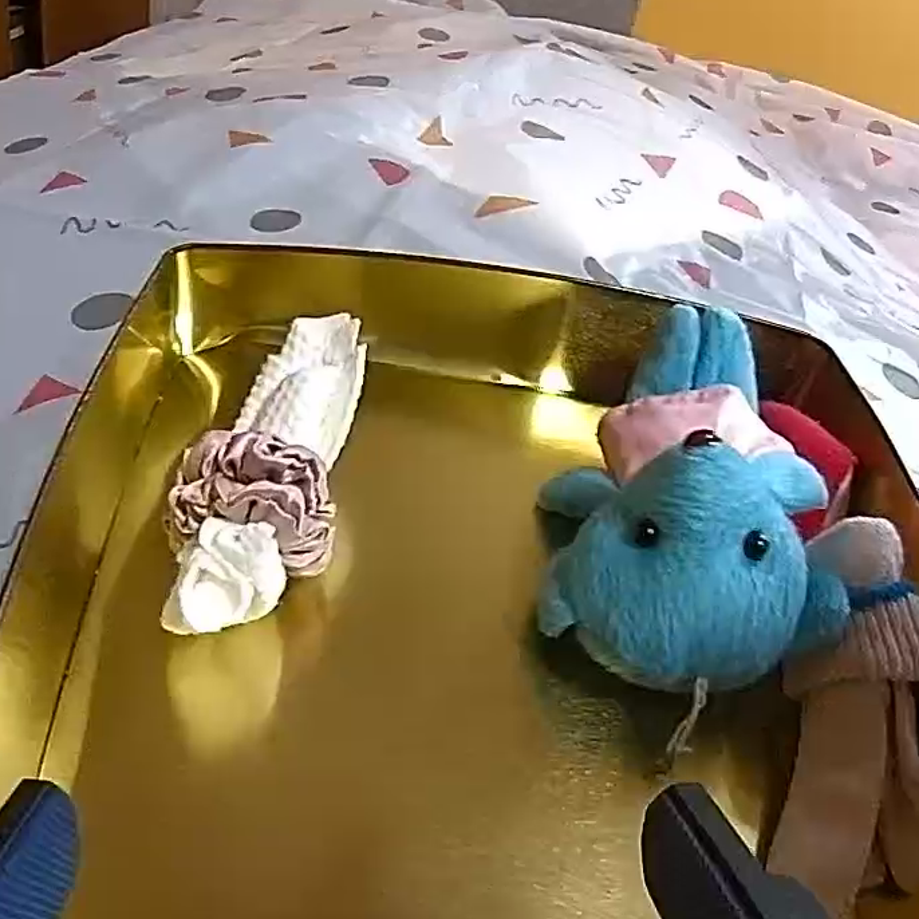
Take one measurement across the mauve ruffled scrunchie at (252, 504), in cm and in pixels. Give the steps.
Real span ≈ 4.7 cm
Edge pixels: (174, 483), (333, 514)
Apparent span = √((333 − 174)² + (514 − 483)²) = 162 px
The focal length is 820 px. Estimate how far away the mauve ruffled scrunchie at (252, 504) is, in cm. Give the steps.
Depth = focal length × real span ÷ apparent span = 820 × 4.7 ÷ 162 = 23.8 cm
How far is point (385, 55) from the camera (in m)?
0.595
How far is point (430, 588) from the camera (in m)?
0.263
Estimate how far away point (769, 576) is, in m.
0.208
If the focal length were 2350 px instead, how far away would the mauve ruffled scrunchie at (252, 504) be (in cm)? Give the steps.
Depth = focal length × real span ÷ apparent span = 2350 × 4.7 ÷ 162 = 68.2 cm
